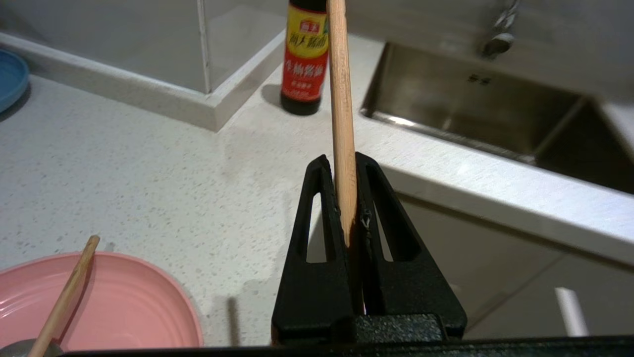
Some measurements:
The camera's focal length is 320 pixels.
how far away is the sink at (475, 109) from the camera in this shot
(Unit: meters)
The distance between the lens and the sink at (475, 109) is 0.869 meters.
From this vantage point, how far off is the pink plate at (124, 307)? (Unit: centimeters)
From the lens, the pink plate at (124, 307) is about 24.3 centimeters away.
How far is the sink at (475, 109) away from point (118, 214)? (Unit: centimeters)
The sink at (475, 109) and point (118, 214) are 87.2 centimeters apart.
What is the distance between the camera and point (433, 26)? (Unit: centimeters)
From where the picture was taken, point (433, 26) is about 84.1 centimeters away.
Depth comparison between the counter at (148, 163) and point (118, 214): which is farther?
Between the counter at (148, 163) and point (118, 214), the more distant from the lens is the counter at (148, 163).
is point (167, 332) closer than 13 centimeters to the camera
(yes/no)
No.
